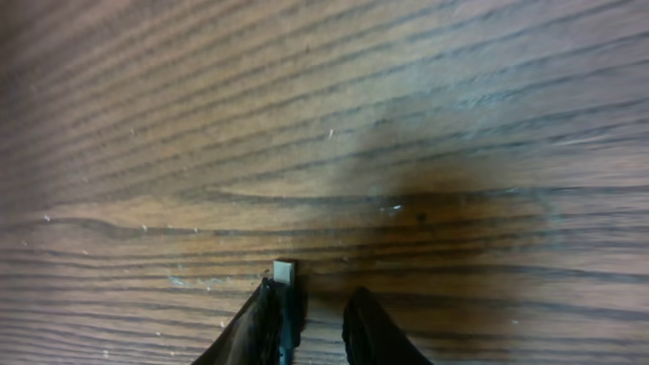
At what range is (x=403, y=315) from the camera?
0.10m

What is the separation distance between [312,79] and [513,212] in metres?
0.07

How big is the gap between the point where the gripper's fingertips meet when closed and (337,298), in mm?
13

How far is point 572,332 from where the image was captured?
0.09m

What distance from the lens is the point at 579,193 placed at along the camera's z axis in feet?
0.28

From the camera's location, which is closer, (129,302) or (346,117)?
(346,117)

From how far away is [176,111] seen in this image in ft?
0.40

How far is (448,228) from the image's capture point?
95 mm

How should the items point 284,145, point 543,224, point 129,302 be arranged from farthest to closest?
point 129,302 > point 284,145 > point 543,224

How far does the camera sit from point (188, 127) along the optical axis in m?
0.12

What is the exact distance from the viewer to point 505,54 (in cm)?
9.0

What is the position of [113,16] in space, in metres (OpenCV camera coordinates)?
(-0.084, -0.066, 0.131)

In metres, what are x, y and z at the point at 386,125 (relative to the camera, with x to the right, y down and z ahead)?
(0.020, -0.017, 0.100)

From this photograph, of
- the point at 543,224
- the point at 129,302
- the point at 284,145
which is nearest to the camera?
the point at 543,224

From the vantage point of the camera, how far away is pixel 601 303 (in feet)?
0.28

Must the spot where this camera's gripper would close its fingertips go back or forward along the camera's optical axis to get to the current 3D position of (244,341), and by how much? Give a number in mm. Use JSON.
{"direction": "back", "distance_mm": 32}

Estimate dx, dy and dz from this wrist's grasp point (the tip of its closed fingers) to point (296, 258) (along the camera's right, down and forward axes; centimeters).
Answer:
(-0.8, -0.9, 1.5)

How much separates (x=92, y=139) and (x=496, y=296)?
15.9 cm

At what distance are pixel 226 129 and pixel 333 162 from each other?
0.04 metres

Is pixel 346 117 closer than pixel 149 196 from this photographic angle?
Yes

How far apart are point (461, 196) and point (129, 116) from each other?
0.411 feet

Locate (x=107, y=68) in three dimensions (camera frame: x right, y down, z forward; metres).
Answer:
(-0.087, -0.046, 0.132)

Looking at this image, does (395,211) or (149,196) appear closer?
(395,211)

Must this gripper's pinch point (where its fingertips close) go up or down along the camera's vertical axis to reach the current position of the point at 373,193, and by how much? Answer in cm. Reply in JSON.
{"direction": "up", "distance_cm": 3.1}

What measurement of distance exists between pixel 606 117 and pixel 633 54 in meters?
0.02

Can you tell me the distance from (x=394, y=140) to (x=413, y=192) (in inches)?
0.65

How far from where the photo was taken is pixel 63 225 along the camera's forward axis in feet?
0.47
